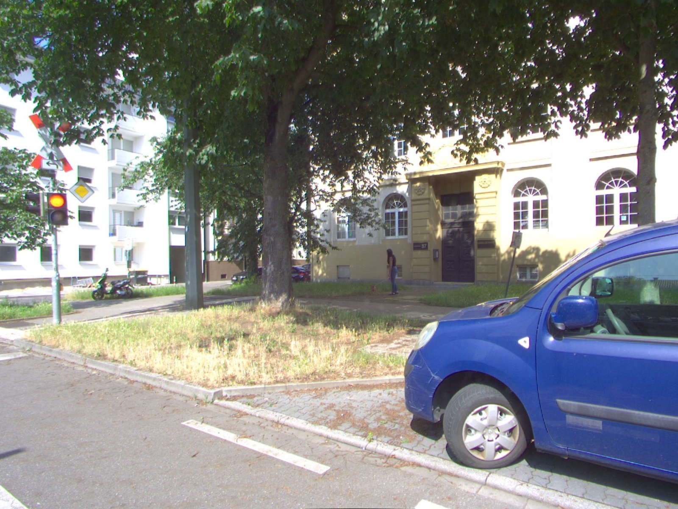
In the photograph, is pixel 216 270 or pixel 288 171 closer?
pixel 288 171

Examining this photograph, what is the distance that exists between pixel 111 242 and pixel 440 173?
26064mm

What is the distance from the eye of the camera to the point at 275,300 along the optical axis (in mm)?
9813

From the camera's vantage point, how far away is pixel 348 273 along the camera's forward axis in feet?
78.0

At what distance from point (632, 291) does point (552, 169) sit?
1718 cm

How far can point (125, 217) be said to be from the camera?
34.1 metres

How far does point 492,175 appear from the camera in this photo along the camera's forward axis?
1857cm

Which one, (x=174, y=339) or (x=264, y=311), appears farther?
(x=264, y=311)

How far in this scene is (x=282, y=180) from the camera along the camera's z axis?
10.0 m

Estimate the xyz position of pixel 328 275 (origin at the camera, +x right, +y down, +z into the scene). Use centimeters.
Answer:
(-62, 118, 2449)

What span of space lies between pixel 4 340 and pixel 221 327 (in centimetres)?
420

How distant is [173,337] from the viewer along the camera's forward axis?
7250mm

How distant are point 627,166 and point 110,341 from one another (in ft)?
59.7

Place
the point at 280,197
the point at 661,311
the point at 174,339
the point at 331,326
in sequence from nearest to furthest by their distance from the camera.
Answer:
the point at 661,311, the point at 174,339, the point at 331,326, the point at 280,197

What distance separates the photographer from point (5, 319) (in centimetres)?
1132

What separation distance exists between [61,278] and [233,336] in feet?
93.3

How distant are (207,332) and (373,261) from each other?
15502mm

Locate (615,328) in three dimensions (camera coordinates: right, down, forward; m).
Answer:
(1.77, 0.45, 2.59)

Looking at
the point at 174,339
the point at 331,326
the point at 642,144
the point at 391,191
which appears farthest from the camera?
the point at 391,191

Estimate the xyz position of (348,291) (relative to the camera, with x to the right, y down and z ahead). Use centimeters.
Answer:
(35, 137, 1600)

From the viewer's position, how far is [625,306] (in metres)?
2.47

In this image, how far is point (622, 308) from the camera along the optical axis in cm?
251
